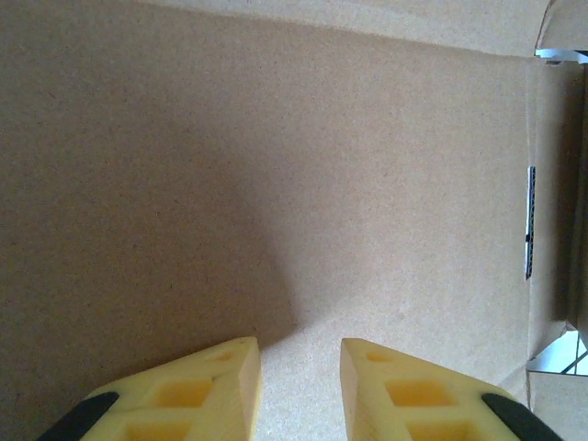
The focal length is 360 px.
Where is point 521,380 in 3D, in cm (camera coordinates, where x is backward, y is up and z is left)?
(-19.7, -8.7, -12.5)

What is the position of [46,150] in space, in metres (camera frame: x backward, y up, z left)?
(-0.066, 0.013, 0.045)

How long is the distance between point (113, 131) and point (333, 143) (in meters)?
0.058

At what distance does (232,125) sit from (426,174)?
78 mm

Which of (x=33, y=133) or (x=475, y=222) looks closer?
(x=33, y=133)

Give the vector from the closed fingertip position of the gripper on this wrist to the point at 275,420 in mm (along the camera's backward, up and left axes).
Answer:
(-8, -22, 6)

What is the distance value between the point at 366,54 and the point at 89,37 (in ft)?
0.246

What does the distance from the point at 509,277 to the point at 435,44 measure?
117mm

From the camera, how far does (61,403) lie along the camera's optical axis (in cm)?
7.1

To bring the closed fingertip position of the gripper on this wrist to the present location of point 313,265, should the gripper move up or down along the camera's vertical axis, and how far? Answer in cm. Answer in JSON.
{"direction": "up", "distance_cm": 2.2}

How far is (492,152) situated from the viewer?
15.6 centimetres

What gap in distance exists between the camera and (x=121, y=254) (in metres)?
0.075

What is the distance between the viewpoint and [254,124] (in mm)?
90

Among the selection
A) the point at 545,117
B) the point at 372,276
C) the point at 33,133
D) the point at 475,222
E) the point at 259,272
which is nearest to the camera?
the point at 33,133

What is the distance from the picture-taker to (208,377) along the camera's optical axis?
71 mm

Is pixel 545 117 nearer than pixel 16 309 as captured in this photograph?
No

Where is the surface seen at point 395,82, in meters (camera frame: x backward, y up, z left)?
(-0.118, 0.046, -0.034)

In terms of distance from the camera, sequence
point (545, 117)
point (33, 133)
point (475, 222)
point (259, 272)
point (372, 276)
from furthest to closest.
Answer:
point (545, 117)
point (475, 222)
point (372, 276)
point (259, 272)
point (33, 133)

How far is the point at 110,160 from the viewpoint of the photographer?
2.86 inches

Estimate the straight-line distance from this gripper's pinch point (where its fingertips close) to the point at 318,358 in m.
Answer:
0.019

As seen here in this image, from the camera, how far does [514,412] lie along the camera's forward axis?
0.194ft

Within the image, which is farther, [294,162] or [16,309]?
[294,162]

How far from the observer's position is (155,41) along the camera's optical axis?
7.5 cm

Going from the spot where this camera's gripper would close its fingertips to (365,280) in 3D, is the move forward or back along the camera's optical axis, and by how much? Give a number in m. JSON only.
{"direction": "forward", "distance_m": 0.026}

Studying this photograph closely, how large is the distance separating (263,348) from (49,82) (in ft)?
0.252

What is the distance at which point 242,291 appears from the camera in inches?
3.63
